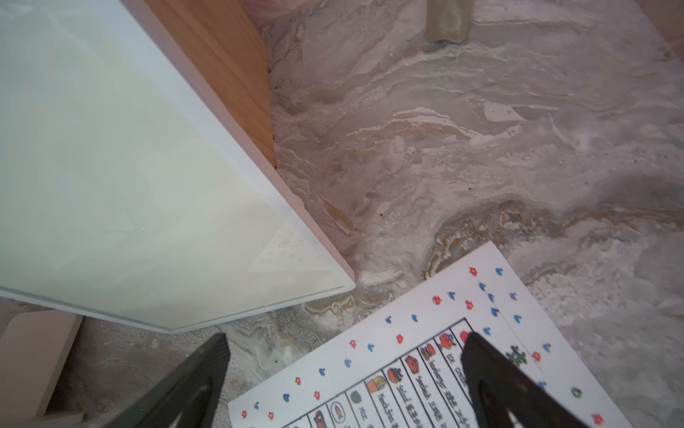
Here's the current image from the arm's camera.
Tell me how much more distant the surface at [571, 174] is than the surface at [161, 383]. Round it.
0.14 m
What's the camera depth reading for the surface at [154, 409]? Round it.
0.06 m
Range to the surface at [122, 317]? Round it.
0.22 m
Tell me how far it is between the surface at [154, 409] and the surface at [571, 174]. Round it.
0.30 m
